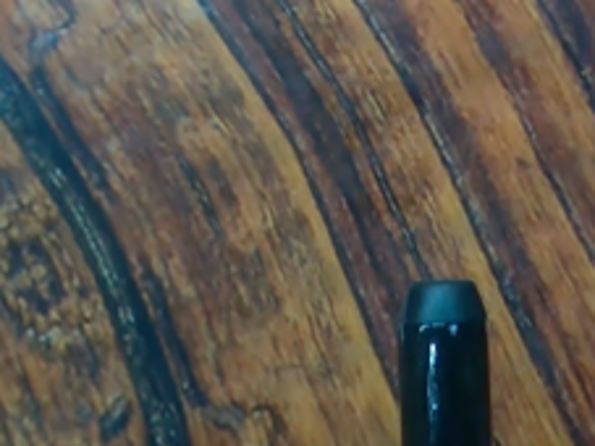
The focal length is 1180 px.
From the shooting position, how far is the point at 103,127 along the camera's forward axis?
12.74 inches

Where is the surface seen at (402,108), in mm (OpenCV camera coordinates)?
(28, -31, 319)

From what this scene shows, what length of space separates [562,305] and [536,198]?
3.0cm

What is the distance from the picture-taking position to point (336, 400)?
0.307 metres

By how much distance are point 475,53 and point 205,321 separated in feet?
0.333

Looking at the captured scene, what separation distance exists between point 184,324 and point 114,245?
28mm

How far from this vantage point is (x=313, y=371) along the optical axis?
309 millimetres

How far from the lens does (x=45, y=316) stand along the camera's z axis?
316mm

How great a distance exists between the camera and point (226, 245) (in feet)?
1.036

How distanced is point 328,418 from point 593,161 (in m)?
0.098

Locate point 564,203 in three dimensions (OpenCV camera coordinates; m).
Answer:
(0.071, -0.005, 0.311)

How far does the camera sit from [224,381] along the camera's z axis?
0.310m

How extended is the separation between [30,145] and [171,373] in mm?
71

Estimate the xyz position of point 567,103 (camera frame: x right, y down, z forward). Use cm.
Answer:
(7.3, -3.2, 31.6)

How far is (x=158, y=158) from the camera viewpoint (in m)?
0.321

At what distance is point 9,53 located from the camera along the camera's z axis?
0.329m

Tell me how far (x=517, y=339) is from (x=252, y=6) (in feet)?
0.378

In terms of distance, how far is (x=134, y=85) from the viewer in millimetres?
325
